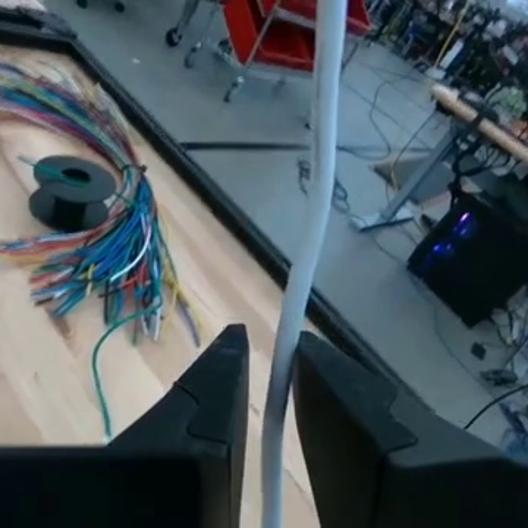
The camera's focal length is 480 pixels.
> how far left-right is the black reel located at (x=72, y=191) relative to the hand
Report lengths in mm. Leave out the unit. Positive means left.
136
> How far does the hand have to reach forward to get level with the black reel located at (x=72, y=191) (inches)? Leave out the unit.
11.1
